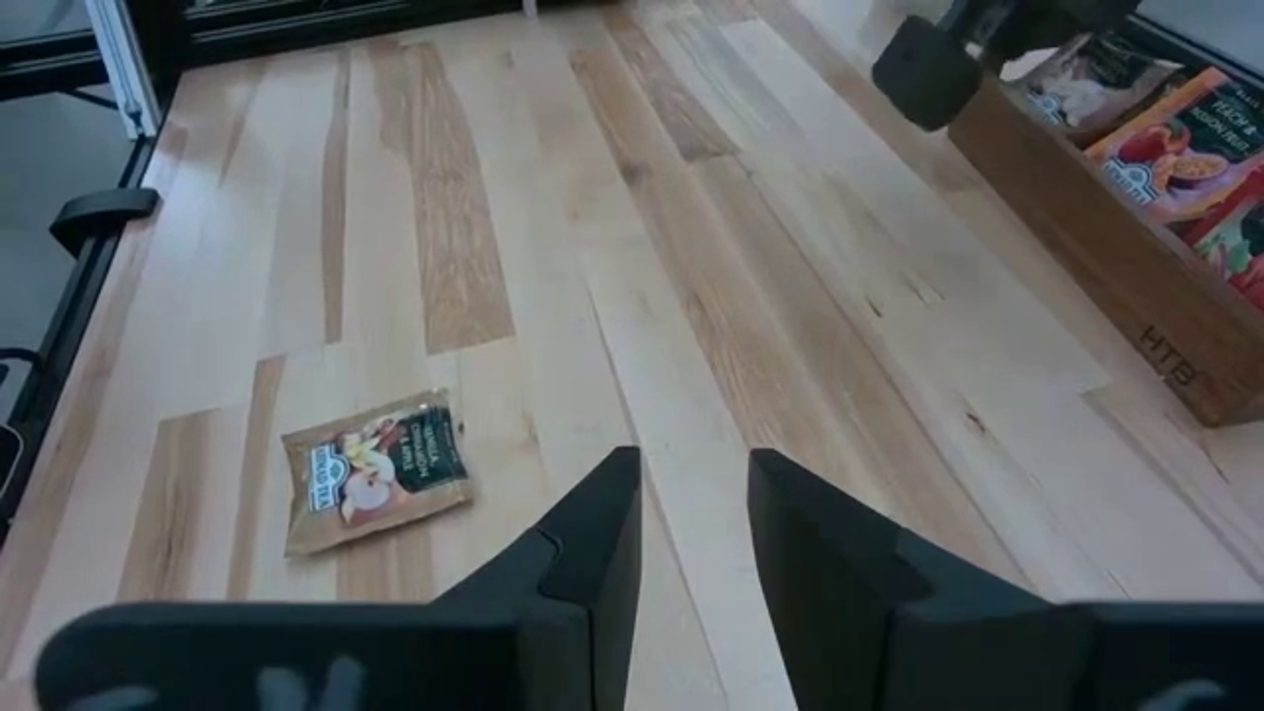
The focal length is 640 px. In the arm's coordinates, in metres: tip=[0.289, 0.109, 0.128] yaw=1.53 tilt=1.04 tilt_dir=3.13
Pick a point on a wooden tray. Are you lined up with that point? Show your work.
Wooden tray: pixel (1191, 324)
Going straight down, the gripper lands at: (682, 678)
Offset right in the picture ~ 0.226 m
Offset up in the picture ~ 0.133 m
Picture right, in the arm's axes = (cos(yaw), sin(yaw)) = (cos(1.53), sin(1.53)) = (0.041, 0.999)
Picture up, in the arm's axes = (-sin(yaw), cos(yaw)) = (-0.999, 0.041)
Move = offset right * picture right + offset up * picture up = 0.226 * (0.041, 0.999) + 0.133 * (-0.999, 0.041) = (-0.124, 0.231) m
Goal = tip + move = (0.289, 0.109) + (-0.124, 0.231) = (0.165, 0.340) m
Length of the move = sqrt((-0.124)**2 + 0.231**2) = 0.262 m
Lined up (within 0.02 m)? 0.262 >= 0.02, so no
